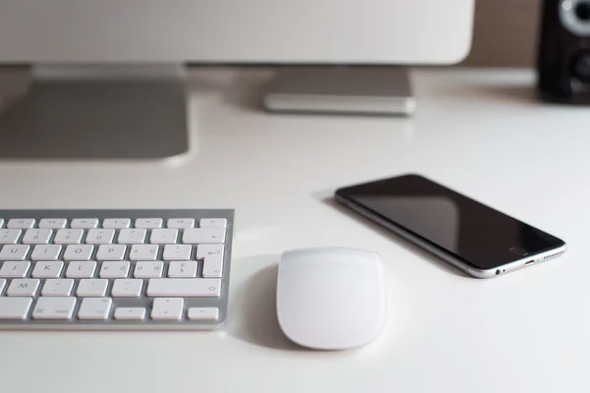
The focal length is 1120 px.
Question: How far away does the white wireless mouse sit from the point where this was shot? Use centimetres.
Answer: ~59.1 cm.

Question: How far away does the white keyboard key at (184,287) sit from the point where this was shot? Use centimetres.
Answer: ~61.9 cm.

Question: How far away does the smartphone sit from the point where this was shot? Use centimetres.
Answer: ~69.1 cm.

